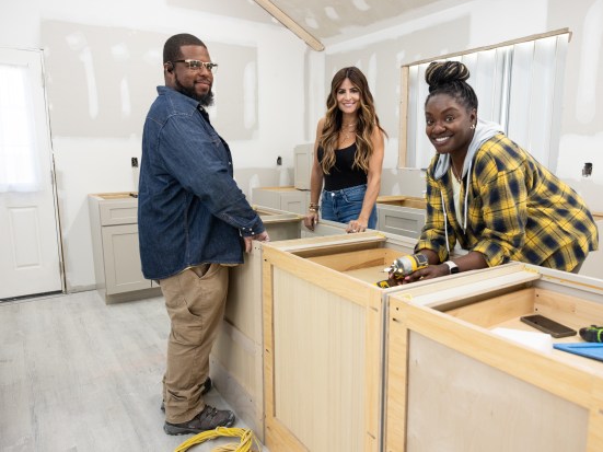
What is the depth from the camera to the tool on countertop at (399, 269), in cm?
134.8
